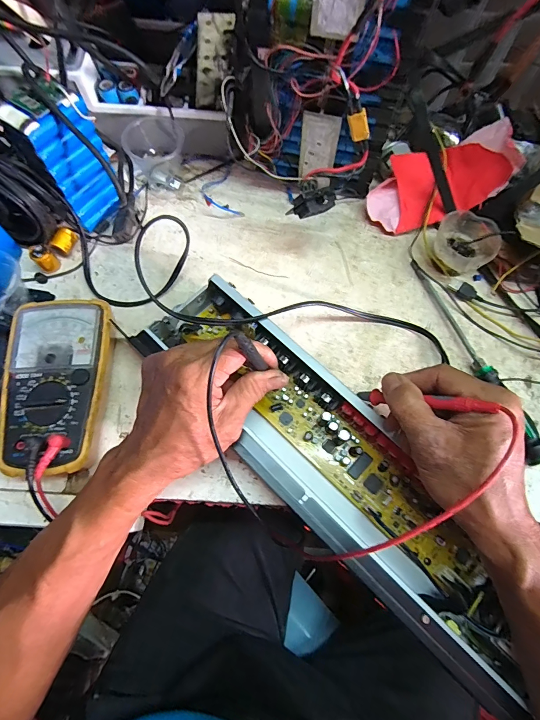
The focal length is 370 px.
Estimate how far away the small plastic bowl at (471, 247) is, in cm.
41.7
